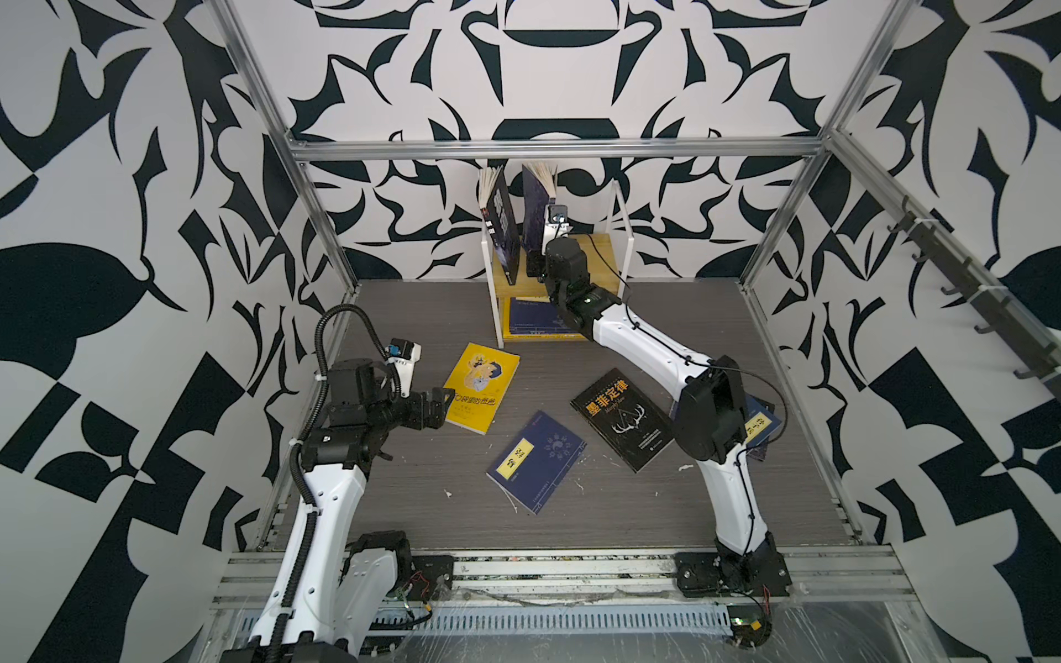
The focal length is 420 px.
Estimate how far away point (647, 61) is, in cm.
83.6
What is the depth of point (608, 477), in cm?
88.7
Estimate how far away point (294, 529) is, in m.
0.456
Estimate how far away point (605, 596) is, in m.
0.736
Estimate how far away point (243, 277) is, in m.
0.829
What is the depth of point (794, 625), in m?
0.711
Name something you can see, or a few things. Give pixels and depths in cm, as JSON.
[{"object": "white cable duct", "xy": [673, 620], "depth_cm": 71.6}, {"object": "aluminium frame", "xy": [833, 147], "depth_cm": 90.7}, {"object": "small electronics board", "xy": [751, 626], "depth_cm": 71.4}, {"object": "black hook rail", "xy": [934, 247], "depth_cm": 66.4}, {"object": "aluminium base rail", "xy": [856, 575], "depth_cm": 77.4}]
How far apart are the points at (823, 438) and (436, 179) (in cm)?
111.1
